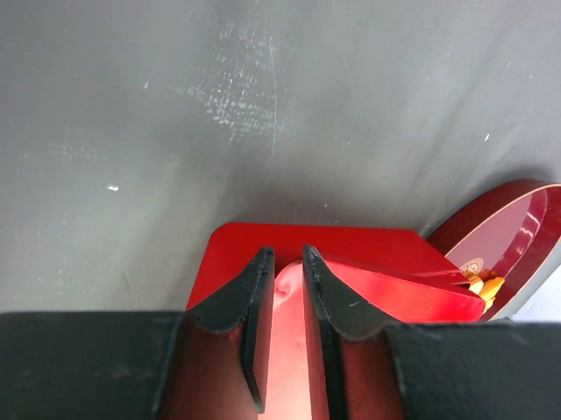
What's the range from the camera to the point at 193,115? Estimated at 6.0 in.
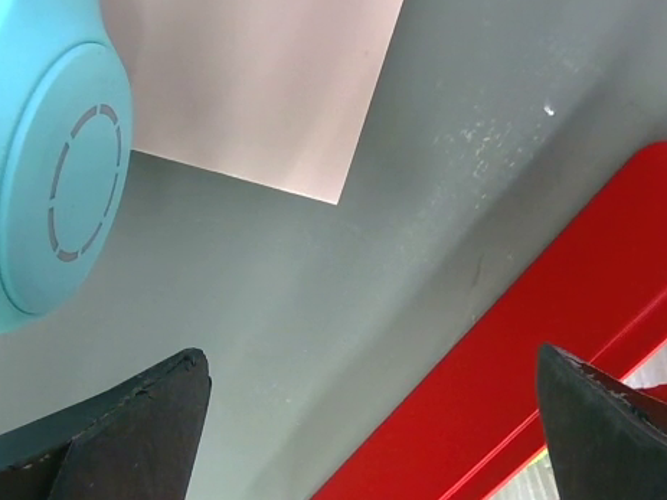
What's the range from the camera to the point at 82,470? Estimated at 3.4 in.
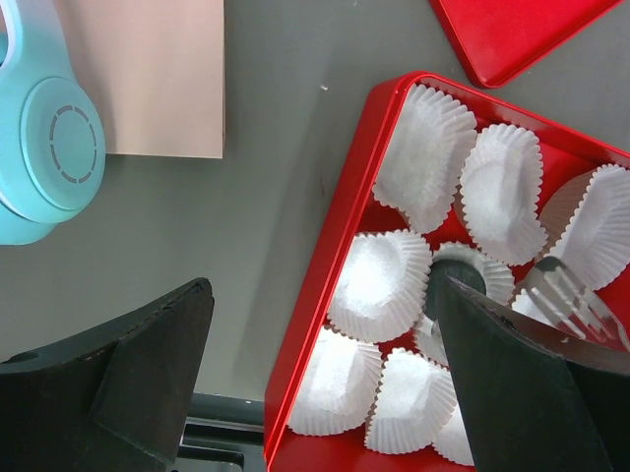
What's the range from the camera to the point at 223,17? Estimated at 8.0 in.
